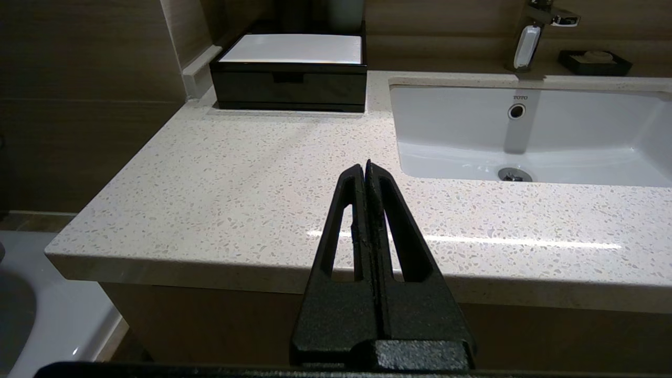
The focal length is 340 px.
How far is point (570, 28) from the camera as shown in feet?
2.076

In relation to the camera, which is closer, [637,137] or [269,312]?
[269,312]

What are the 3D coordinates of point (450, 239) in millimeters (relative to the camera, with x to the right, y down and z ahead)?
(101, 40, 301)

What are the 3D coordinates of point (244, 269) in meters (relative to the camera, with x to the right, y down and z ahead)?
(-0.075, 0.063, 0.285)

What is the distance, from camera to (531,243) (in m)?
0.296

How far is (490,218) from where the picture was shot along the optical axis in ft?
1.058

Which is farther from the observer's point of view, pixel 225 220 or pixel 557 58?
pixel 557 58

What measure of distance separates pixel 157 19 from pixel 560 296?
0.557 m

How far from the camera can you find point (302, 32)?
1.922ft

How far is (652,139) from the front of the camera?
0.598m

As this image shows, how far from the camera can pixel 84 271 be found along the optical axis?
30.4 cm

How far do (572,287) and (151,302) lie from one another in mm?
384

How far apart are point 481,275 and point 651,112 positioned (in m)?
0.584

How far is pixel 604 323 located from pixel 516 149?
42.0 cm

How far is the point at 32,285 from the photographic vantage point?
551 millimetres

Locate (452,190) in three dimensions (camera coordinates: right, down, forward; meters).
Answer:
(0.122, -0.004, 0.356)

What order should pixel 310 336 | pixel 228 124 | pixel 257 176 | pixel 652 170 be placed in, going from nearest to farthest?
pixel 310 336, pixel 257 176, pixel 228 124, pixel 652 170

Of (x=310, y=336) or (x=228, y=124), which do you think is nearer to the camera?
(x=310, y=336)

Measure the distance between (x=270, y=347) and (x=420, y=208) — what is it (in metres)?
0.231

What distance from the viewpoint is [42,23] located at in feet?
1.543

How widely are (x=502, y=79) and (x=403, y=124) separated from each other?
0.188 metres

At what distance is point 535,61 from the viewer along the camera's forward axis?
64.9 cm

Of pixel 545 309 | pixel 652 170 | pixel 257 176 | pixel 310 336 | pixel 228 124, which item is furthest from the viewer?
pixel 652 170
